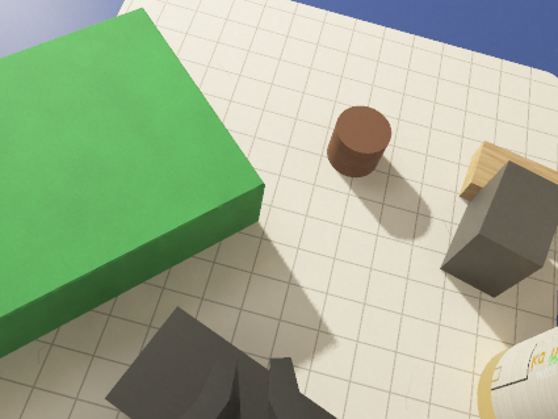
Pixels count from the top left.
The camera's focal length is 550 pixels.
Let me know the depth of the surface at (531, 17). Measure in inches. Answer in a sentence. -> The surface at (531, 17) appears at a camera distance of 15.0 inches.
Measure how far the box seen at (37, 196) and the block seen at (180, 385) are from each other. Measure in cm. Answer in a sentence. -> The Euclidean distance from the box seen at (37, 196) to the block seen at (180, 385) measures 10.2 centimeters.
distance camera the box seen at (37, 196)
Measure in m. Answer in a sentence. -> Looking through the camera, the box seen at (37, 196) is about 0.236 meters away.
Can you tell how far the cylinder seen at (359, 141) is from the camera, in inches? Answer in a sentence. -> The estimated depth of the cylinder seen at (359, 141) from the camera is 11.3 inches.
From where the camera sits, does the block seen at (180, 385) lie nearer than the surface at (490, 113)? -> Yes
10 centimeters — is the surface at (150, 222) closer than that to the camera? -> No
